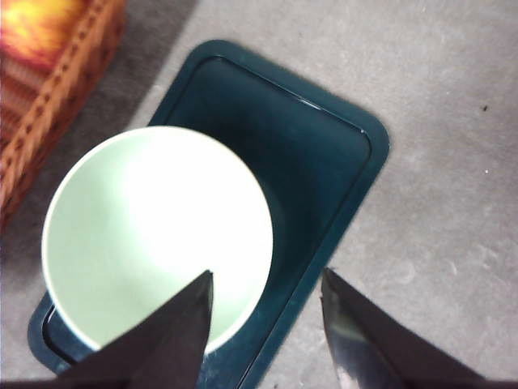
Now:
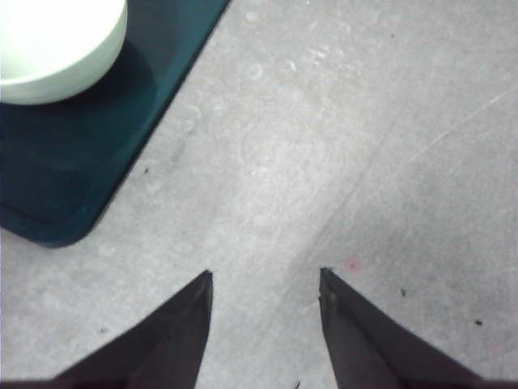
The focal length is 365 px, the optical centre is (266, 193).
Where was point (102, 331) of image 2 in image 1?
out of view
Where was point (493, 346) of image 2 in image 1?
out of view
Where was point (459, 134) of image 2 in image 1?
out of view
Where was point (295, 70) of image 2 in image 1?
[456, 273]
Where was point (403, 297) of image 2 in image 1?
out of view
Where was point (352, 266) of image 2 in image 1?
out of view
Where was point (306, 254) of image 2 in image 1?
out of view
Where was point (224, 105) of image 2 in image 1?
hidden
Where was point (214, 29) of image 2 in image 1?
[359, 206]
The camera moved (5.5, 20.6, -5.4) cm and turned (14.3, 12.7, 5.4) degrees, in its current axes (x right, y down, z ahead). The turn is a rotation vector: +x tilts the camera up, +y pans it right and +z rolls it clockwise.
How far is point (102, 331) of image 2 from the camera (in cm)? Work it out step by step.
In image 1: out of view, so can't triangulate
Depth by eye ≈ 22.2 cm
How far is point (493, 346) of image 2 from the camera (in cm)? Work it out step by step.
In image 1: out of view, so can't triangulate
Depth by eye ≈ 24.1 cm
